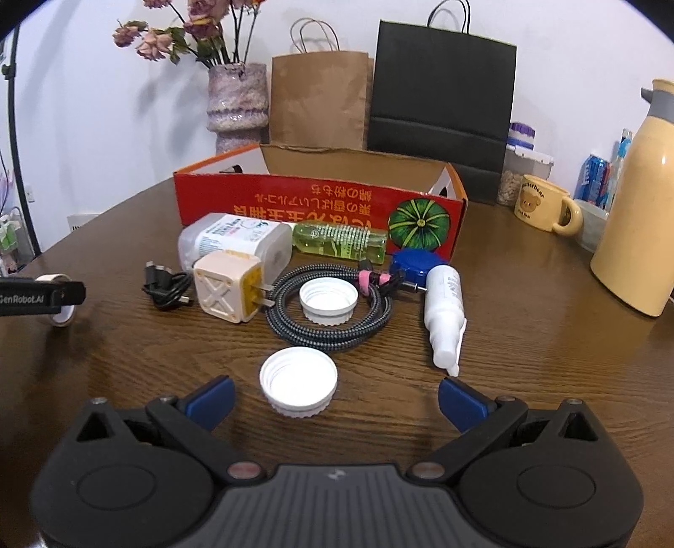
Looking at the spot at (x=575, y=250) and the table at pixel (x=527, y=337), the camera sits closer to the table at pixel (x=527, y=337).
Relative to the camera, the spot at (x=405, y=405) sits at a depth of 16.9 centimetres.
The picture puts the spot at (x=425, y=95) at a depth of 44.5 centimetres.
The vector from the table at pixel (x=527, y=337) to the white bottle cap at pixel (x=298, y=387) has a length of 18.6 centimetres.
